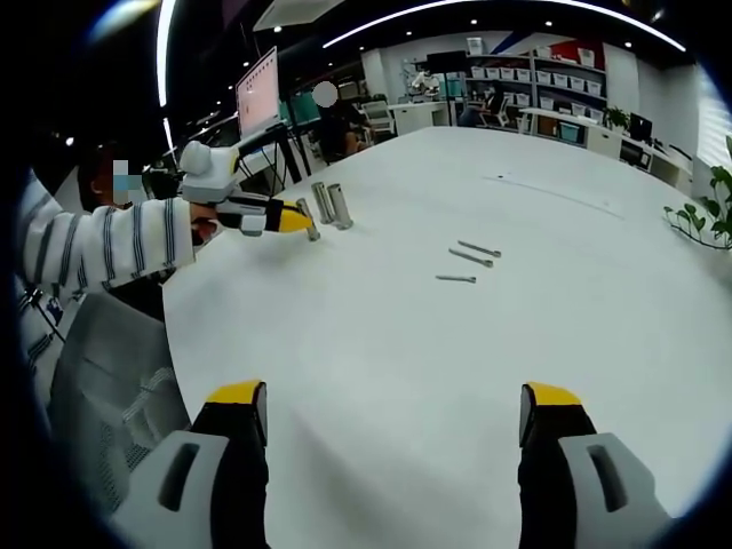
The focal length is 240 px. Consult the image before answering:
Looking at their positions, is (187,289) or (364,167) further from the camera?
(364,167)

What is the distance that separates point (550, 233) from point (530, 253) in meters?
0.060

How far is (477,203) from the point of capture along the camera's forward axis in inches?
13.17

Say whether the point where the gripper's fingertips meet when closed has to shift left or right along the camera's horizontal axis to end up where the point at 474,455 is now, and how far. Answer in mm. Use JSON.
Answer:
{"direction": "right", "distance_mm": 55}

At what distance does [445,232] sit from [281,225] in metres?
0.206

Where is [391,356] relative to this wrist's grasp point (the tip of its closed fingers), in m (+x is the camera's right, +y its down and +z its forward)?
(0.004, -0.002, 0.059)

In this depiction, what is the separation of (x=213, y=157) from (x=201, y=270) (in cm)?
24.7

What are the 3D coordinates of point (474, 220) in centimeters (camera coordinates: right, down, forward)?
(12.5, -8.0, 30.2)

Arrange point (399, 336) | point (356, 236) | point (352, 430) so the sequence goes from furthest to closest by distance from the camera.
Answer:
1. point (356, 236)
2. point (399, 336)
3. point (352, 430)

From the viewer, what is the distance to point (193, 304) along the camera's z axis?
29.3cm

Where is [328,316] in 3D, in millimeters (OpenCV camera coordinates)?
(-50, 35, 228)

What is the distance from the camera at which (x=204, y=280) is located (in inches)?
13.26

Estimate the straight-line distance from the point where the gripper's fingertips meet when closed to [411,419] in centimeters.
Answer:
4.1

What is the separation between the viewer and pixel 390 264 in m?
0.266

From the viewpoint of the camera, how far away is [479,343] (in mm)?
176

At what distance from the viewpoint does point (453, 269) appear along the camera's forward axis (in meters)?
0.242

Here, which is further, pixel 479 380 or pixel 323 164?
pixel 323 164

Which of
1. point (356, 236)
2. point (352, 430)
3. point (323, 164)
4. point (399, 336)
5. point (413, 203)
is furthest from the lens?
point (323, 164)

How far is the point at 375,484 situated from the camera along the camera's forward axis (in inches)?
4.46

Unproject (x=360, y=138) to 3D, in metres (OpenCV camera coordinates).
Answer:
(-0.195, -1.358, 2.051)

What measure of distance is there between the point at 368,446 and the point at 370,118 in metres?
3.752

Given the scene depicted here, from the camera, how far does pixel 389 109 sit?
286.0cm

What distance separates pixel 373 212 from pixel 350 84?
6107mm

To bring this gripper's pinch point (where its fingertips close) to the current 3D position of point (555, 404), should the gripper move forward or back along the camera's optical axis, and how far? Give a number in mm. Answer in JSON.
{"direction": "back", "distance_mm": 62}

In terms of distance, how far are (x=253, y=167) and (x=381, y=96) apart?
2.852 meters

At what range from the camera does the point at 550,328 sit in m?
0.166

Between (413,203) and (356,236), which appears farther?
(413,203)
